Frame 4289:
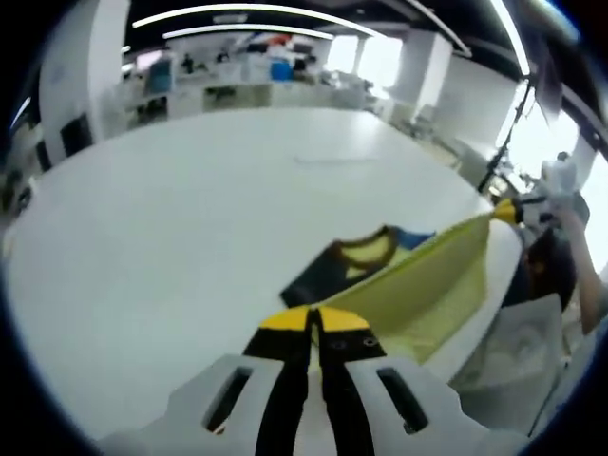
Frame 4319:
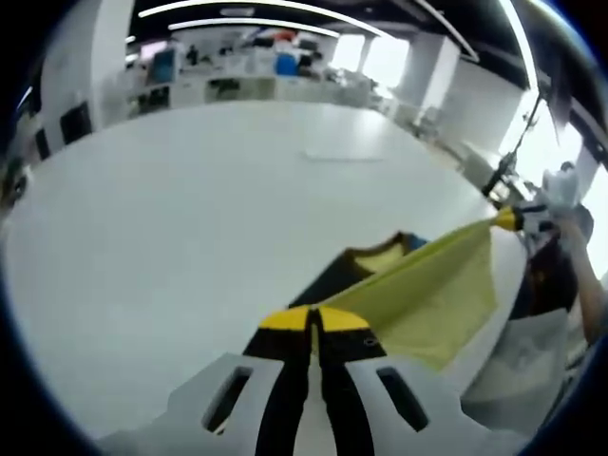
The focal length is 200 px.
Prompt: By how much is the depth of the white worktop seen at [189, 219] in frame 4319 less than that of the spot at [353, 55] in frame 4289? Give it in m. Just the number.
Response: 3.500

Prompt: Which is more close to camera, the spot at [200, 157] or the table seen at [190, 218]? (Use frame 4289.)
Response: table seen at [190, 218]

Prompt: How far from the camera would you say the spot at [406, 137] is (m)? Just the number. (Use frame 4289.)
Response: 0.935

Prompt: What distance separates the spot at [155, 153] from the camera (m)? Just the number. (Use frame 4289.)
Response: 0.471

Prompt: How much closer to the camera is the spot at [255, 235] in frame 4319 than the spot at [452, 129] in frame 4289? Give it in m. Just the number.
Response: 2.981

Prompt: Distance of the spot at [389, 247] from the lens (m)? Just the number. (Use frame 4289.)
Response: 0.351

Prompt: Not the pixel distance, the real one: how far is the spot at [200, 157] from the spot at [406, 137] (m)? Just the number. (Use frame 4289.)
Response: 0.972

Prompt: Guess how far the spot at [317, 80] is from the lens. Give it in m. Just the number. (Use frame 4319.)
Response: 1.953

